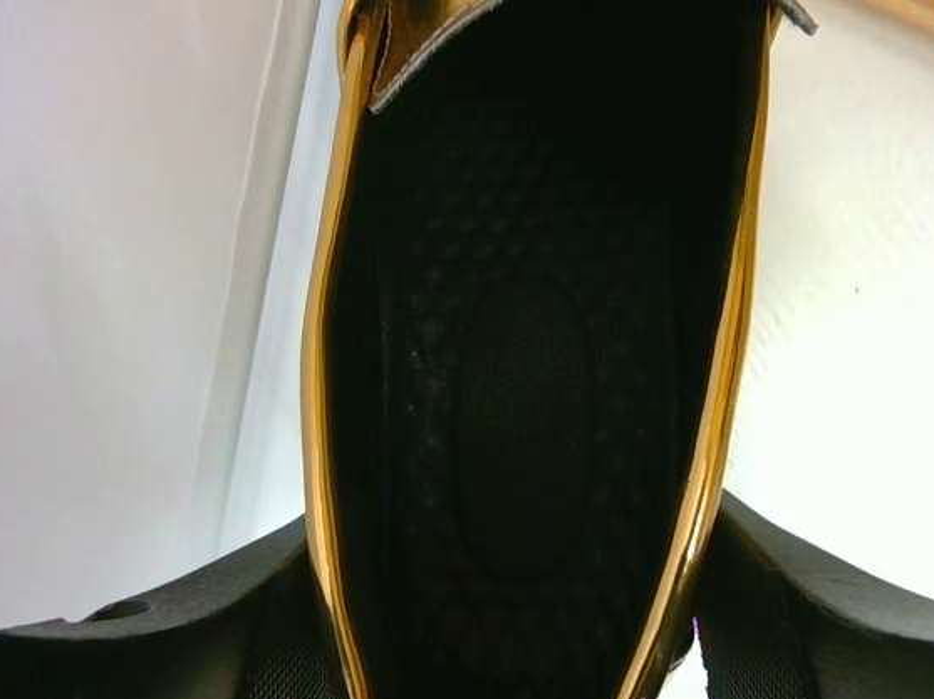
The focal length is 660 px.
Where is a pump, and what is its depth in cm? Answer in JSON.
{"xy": [527, 421], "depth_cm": 13.0}
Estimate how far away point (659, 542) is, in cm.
12.4
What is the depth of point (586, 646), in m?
0.12
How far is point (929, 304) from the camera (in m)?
0.19
